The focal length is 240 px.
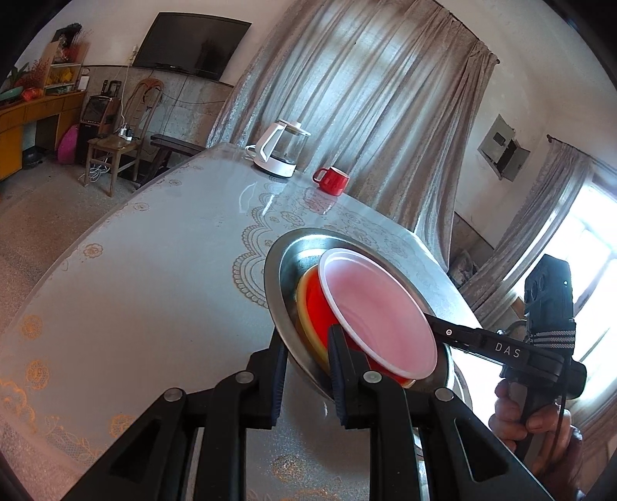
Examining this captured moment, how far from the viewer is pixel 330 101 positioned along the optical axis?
4.999 ft

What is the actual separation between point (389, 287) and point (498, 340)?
11.0 cm

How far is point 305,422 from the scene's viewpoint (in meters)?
0.18

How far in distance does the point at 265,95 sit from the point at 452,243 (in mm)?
2594

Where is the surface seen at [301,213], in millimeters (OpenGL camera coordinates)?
(-11, 133, -550)

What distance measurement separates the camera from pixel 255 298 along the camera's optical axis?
27.2 centimetres

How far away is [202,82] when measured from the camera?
1379 millimetres

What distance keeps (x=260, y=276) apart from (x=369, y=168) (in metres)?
1.89

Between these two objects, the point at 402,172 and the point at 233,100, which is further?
the point at 402,172

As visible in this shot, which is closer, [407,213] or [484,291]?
[407,213]

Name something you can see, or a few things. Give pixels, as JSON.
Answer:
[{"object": "round metal dish", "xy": [278, 270]}]

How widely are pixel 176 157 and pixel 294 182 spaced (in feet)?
5.05

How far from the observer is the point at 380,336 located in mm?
183

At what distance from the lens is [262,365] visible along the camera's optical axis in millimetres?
87

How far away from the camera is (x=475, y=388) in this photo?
0.34 metres

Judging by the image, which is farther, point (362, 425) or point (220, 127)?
point (220, 127)

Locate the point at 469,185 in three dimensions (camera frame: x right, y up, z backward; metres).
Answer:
(1.841, 0.953, -2.086)

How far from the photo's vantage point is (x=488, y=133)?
168.9 cm
